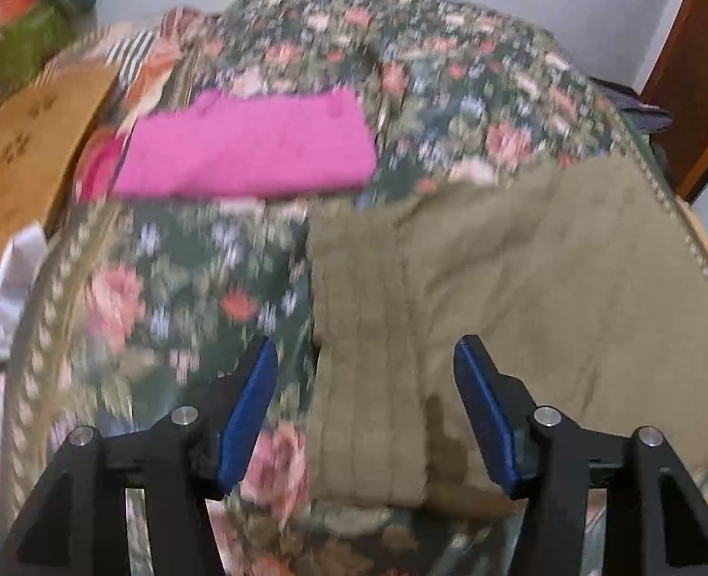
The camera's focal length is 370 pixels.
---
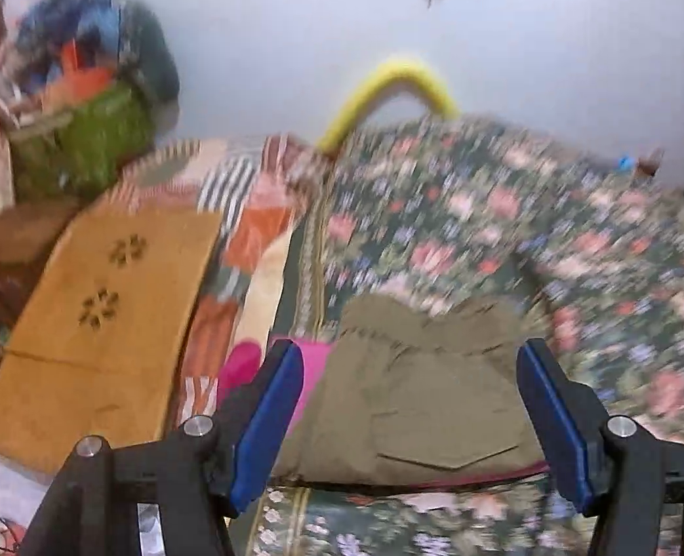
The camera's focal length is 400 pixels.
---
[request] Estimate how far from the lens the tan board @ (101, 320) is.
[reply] 0.513 m
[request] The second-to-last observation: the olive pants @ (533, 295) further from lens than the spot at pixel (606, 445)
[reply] Yes
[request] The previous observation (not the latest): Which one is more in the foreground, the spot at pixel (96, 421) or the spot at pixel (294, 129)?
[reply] The spot at pixel (96, 421)
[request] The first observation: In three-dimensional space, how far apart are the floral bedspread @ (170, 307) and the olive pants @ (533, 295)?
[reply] 0.219 m
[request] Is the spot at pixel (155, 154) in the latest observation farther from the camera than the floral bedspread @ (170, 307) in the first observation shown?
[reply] Yes
